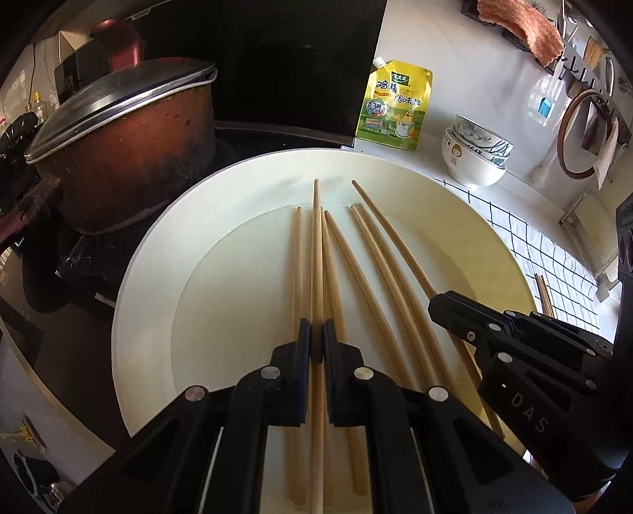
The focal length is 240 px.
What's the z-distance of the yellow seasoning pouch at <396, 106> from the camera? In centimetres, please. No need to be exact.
36 centimetres
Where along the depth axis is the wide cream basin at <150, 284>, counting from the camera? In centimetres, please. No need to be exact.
12 centimetres
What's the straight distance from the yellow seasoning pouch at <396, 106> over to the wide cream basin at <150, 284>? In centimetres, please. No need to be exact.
46 centimetres
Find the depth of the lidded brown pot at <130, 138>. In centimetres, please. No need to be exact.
10 centimetres
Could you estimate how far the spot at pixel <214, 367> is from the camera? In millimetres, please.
137 millimetres
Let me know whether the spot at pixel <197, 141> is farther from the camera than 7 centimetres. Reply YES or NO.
YES
